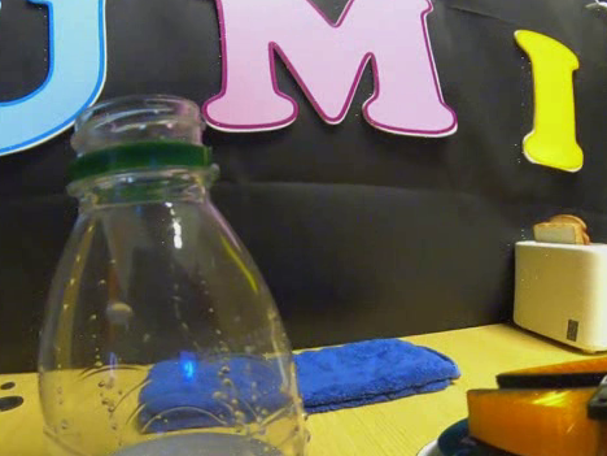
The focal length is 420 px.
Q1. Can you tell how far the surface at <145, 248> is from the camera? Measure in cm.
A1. Maybe 8.5 centimetres.

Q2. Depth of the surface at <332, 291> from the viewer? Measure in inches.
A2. It's about 22.9 inches away.

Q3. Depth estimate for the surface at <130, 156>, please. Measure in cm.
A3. That's 8.8 centimetres.

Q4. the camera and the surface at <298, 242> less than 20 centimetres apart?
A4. no

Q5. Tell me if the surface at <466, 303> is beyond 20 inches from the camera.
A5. yes

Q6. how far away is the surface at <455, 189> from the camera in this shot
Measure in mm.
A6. 631 millimetres.

